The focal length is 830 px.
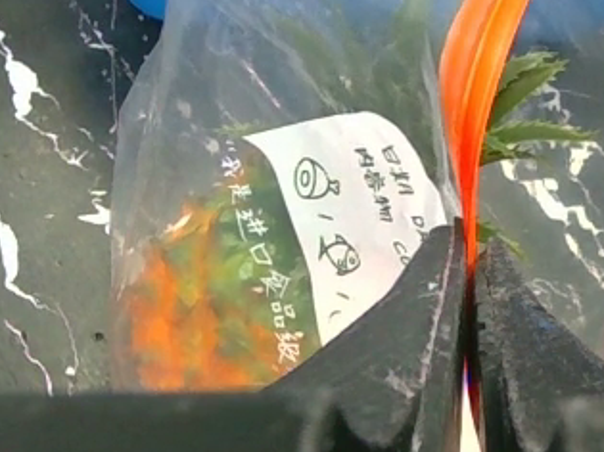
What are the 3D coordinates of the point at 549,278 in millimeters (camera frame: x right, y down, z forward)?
(122, 27, 398)

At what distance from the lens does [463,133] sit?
13.1 centimetres

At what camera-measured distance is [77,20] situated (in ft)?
1.330

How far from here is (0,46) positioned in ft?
1.300

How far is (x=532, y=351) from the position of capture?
0.090m

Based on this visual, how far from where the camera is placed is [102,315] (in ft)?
1.203

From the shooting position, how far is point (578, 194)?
1.361 ft

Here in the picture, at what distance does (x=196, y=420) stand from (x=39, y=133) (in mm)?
368

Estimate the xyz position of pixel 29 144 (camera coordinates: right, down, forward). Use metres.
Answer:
(-0.113, -0.036, 0.384)

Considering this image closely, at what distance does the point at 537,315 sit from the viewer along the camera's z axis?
0.101m

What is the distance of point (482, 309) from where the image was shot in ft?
0.348

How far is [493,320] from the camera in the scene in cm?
10.1

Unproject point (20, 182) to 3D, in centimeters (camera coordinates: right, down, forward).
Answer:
(-11.5, -1.9, 37.9)
